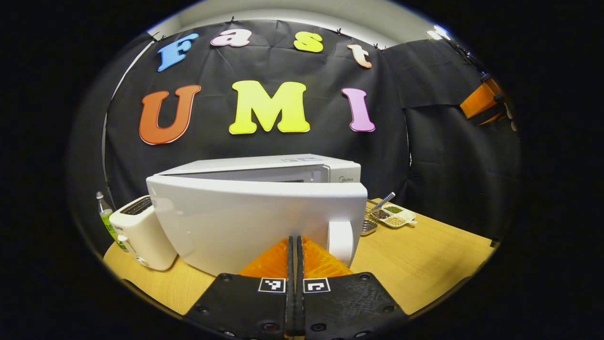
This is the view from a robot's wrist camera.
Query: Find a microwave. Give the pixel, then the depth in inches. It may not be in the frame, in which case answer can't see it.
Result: [263, 222], 5.2 inches
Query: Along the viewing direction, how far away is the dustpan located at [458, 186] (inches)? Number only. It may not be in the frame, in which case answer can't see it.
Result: can't see it
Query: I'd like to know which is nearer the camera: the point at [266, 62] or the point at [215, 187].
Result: point at [215, 187]
